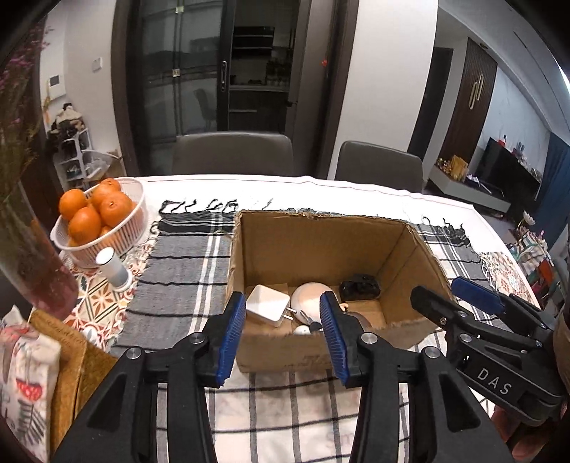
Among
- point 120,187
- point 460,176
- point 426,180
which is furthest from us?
point 426,180

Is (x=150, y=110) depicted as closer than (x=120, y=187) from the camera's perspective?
No

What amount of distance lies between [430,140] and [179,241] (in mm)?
3153

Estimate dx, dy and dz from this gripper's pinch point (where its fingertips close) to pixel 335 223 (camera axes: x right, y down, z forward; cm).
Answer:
(6.5, -5.8, 13.2)

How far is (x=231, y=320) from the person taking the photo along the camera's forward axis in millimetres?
92

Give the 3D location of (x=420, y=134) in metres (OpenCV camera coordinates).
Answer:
(1.955, -1.527, 2.385)

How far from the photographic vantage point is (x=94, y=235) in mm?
285

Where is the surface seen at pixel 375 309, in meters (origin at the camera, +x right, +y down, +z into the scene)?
(0.153, 0.110, 0.325)

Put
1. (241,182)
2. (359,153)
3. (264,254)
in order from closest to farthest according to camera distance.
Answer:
(264,254), (241,182), (359,153)

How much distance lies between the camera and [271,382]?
24.3 cm

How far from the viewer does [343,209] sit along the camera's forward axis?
0.53 meters

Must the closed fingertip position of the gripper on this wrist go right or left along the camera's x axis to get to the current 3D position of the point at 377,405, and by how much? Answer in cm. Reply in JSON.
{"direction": "right", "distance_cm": 2.7}

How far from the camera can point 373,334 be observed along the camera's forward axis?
0.252ft

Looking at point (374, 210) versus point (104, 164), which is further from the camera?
point (104, 164)

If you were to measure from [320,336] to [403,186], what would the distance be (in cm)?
74.8

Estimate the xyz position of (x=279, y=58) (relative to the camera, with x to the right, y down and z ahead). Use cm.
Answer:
(-4.5, -277.3, 245.3)

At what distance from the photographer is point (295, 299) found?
307mm

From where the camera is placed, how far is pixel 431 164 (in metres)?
2.27

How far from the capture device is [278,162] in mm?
615

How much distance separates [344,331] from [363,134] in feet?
5.01

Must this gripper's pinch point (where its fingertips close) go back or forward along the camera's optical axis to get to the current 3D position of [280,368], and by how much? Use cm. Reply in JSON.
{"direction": "forward", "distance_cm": 9.3}

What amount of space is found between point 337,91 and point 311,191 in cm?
97.4

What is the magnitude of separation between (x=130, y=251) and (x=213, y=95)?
1266 mm

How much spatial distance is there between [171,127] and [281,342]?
1.64 meters

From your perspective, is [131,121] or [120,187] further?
[131,121]

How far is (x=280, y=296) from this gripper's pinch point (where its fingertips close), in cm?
17.2

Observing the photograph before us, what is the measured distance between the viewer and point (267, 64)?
2526 millimetres
